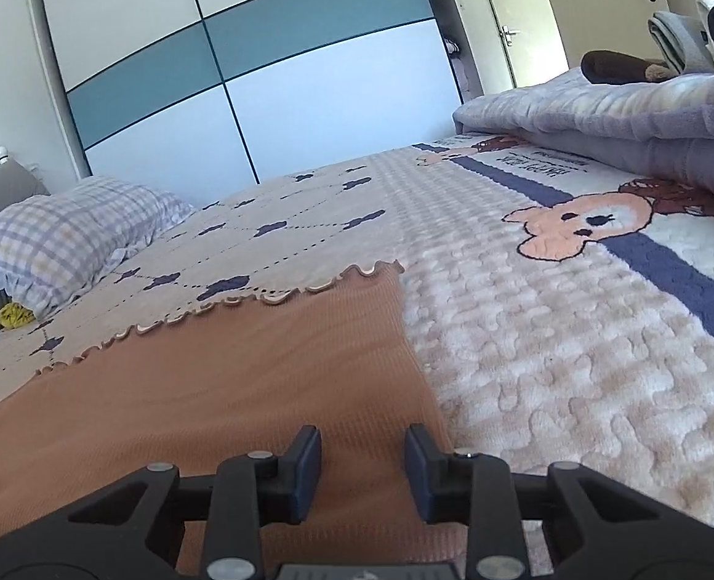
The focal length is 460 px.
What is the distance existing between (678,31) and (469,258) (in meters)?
0.489

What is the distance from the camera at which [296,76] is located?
1.641 m

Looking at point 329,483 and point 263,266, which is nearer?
point 329,483

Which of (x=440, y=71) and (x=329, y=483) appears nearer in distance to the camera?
(x=329, y=483)

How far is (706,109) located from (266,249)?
53.8 cm

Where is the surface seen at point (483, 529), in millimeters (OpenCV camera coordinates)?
(20, 38, 64)

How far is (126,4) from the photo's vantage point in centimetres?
150.3

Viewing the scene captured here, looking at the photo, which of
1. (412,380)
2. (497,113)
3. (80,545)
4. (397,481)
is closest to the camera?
(80,545)

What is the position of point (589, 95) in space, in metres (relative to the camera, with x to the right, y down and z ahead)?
(0.272, -0.236, 0.457)

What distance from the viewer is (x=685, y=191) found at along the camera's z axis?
313mm

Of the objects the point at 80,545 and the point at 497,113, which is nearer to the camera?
the point at 80,545

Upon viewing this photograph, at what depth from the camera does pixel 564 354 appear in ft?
0.634

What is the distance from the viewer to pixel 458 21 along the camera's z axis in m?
1.576

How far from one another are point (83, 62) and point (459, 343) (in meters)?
2.138

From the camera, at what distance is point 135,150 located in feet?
5.734

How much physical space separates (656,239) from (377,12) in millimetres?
1667

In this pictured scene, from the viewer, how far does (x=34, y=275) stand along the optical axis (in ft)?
2.516

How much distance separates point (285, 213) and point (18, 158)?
1317 mm

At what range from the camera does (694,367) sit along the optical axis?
15.0cm

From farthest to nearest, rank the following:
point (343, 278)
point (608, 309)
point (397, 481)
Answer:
point (343, 278), point (608, 309), point (397, 481)

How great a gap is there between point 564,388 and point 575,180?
1.122ft

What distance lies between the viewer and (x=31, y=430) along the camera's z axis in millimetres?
213

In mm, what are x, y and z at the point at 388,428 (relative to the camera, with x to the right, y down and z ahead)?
(10, 45, 143)
